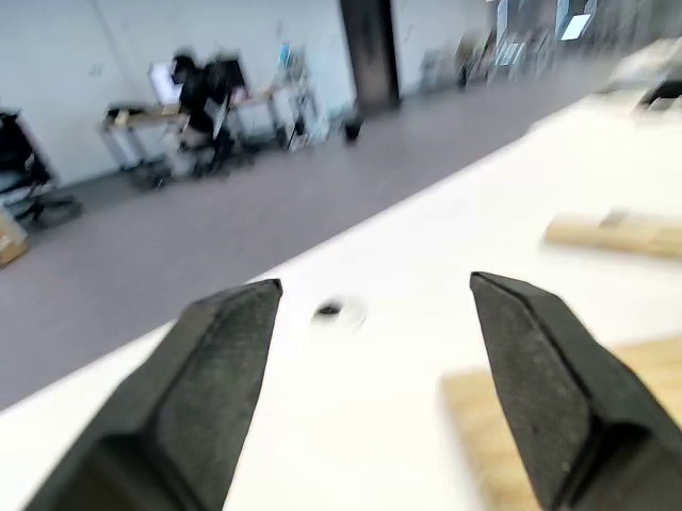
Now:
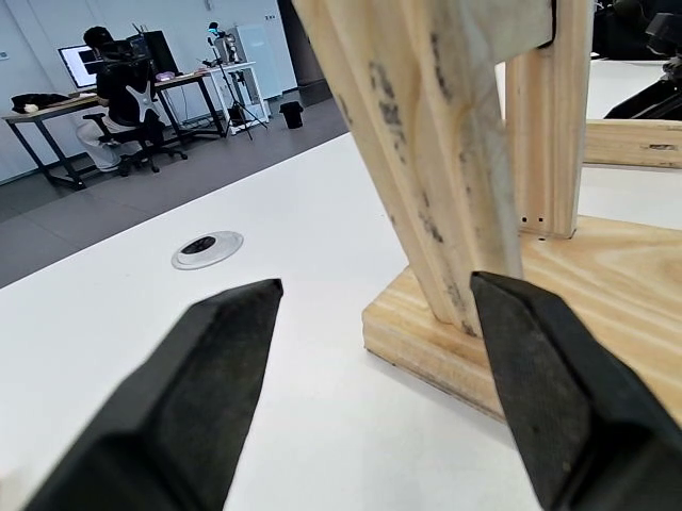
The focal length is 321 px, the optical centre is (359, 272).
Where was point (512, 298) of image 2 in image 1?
on the gripper
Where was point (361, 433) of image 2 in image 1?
out of view
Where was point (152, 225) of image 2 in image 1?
hidden
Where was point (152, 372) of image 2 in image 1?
on the gripper
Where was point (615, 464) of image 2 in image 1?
on the gripper
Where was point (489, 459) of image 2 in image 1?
out of view
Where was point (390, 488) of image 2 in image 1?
out of view
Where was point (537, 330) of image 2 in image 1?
on the gripper
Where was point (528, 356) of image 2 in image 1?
on the gripper
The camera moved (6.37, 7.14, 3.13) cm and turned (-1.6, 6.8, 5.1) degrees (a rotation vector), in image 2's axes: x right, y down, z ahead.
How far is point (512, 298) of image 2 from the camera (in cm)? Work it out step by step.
Same point in image 1: it moves with the camera, so can't triangulate
Depth by eye ≈ 7.3 cm
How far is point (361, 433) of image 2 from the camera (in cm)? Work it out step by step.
Same point in image 1: out of view, so can't triangulate
Depth by eye ≈ 14.8 cm
